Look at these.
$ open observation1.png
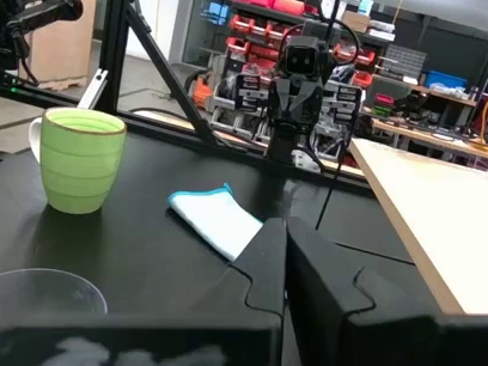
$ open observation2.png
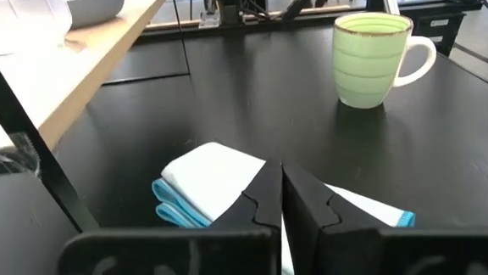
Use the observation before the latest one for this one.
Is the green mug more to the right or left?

Left

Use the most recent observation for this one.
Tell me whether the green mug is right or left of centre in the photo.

Right

